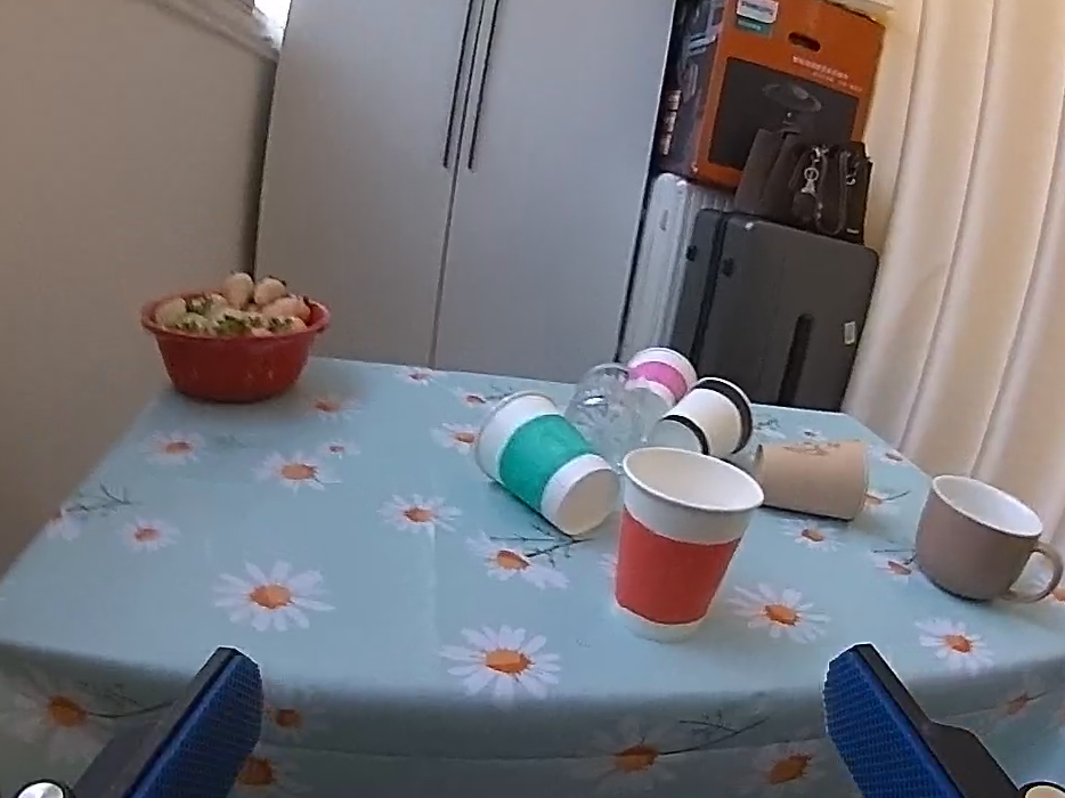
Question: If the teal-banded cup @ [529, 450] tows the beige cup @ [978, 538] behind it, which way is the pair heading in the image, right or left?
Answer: left

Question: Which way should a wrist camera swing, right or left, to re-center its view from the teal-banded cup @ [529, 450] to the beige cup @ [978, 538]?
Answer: right

